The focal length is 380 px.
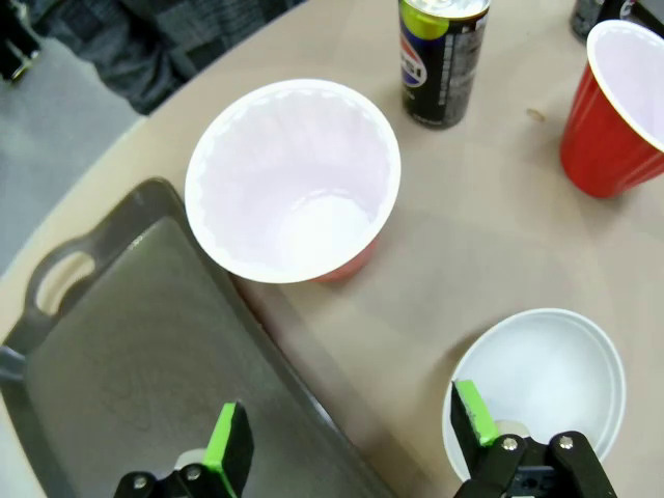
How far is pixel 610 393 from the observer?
0.199m

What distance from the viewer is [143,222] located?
0.266 meters

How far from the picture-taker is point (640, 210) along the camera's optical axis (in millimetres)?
245

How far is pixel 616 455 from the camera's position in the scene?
206mm

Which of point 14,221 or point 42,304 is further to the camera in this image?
point 14,221

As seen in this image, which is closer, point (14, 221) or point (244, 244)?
point (244, 244)

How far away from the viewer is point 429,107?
0.242m

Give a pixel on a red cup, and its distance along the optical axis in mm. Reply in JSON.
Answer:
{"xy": [293, 182], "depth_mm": 246}

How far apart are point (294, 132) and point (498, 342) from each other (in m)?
0.182

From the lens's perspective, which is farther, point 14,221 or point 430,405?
point 14,221

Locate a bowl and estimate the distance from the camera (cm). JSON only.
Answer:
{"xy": [550, 385], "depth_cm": 21.8}

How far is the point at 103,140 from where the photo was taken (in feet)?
4.217

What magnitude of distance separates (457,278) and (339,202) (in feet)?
0.314

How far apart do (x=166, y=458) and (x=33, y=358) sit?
151 millimetres

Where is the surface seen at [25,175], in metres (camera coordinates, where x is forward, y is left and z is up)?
(1.301, 1.355, 0.369)

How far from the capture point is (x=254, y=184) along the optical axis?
22.7cm

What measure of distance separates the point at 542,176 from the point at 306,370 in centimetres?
22.8

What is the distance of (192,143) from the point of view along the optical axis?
276 millimetres

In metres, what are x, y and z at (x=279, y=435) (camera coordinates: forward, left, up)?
(0.230, 0.029, -0.118)
